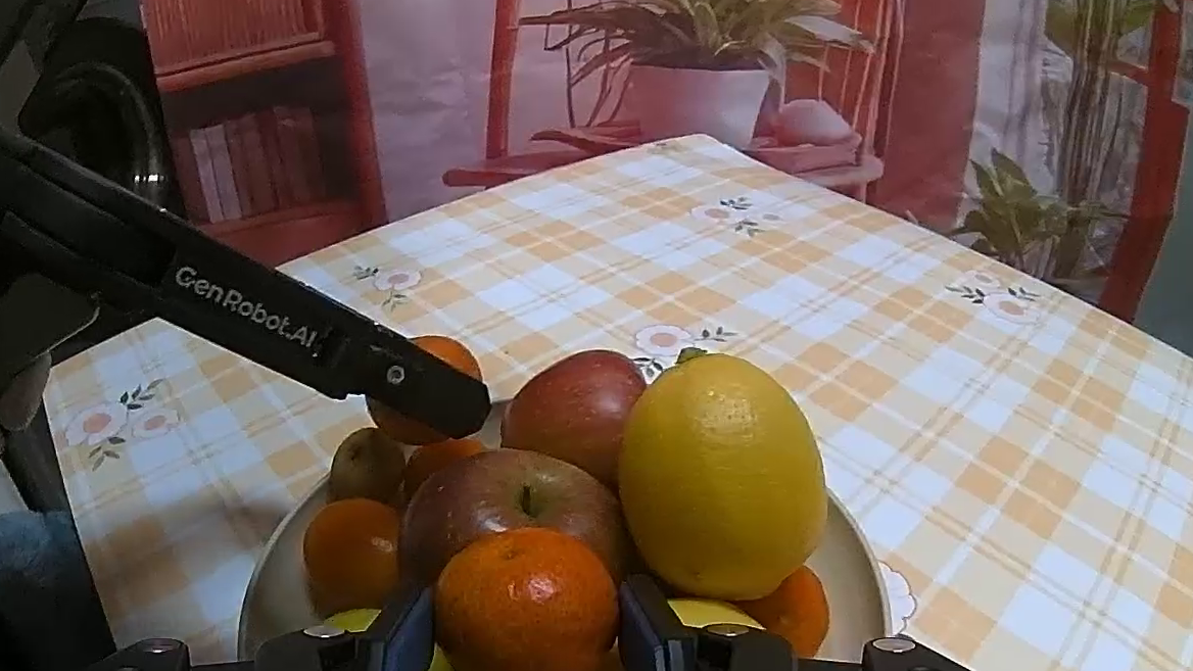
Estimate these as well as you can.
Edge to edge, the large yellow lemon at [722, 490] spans 5.2 centimeters.
